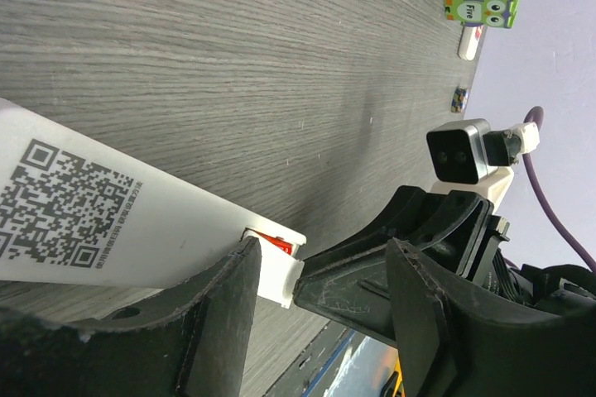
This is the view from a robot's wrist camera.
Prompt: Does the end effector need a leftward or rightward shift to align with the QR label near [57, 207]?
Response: left

